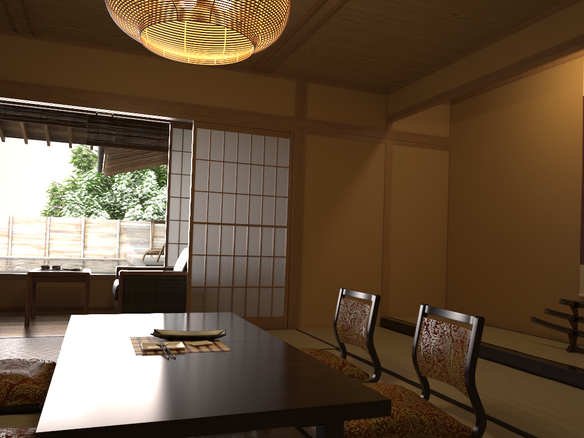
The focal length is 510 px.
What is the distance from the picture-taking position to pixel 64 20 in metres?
3.92

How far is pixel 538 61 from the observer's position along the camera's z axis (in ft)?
11.6

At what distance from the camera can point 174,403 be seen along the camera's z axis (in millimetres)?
1466

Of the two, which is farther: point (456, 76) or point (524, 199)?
point (524, 199)

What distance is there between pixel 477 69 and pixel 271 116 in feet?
6.20

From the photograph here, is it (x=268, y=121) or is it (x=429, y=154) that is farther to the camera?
(x=429, y=154)

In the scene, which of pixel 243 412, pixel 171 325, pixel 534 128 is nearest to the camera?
pixel 243 412

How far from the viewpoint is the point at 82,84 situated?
4.31m

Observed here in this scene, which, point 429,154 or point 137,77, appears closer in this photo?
point 137,77

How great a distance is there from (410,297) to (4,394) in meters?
4.09

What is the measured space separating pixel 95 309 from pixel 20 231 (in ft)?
21.1

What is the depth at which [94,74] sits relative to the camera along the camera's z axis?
4350 millimetres

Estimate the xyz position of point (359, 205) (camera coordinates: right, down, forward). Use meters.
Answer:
(0.70, -0.24, 5.27)

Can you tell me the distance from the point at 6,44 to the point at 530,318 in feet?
15.8

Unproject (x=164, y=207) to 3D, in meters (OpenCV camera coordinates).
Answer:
(-4.48, -0.77, 17.79)

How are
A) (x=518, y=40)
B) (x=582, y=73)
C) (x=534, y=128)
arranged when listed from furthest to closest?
(x=534, y=128)
(x=582, y=73)
(x=518, y=40)

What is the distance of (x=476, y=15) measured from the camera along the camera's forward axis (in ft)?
11.8

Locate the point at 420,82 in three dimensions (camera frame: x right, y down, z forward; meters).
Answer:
(1.23, -1.40, 4.85)

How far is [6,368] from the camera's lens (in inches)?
99.4

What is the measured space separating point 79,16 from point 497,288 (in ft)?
14.3

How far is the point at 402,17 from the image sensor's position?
3.67m

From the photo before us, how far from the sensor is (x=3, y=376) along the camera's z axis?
2.40 metres

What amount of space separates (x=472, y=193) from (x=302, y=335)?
2356mm
